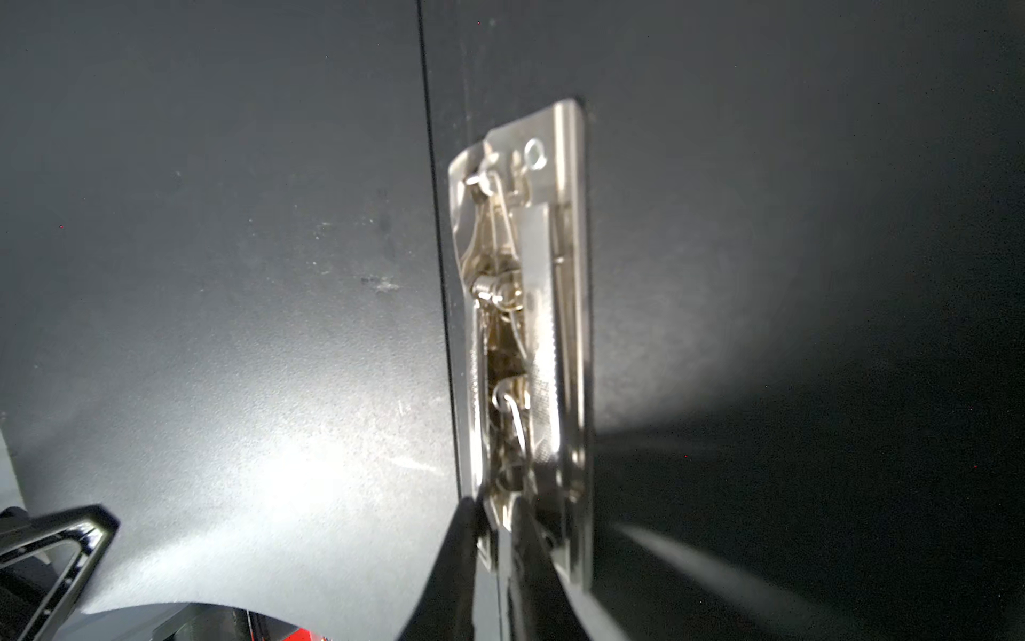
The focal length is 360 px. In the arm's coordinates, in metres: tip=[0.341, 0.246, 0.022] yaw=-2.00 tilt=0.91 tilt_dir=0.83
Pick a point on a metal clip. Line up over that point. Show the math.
Metal clip: at (518, 177)
Where the gripper would land: (497, 513)
Gap right in the picture ≈ 0.003 m
Gap up in the picture ≈ 0.080 m
Picture right, in the arm's axes = (cos(yaw), sin(yaw)) = (cos(-2.00), sin(-2.00)) = (-0.416, -0.909)
Picture up, in the arm's axes = (-sin(yaw), cos(yaw)) = (0.909, -0.416)
Move = gap right × picture right + gap up × picture up = 0.003 × (-0.416, -0.909) + 0.080 × (0.909, -0.416) = (0.071, -0.036) m
Goal = tip + move = (0.341, 0.246) + (0.071, -0.036) = (0.412, 0.210) m
Length of the move = √(0.071² + (-0.036)²) = 0.080 m
Already lined up (within 0.02 m)? 0.080 ≥ 0.02, so no
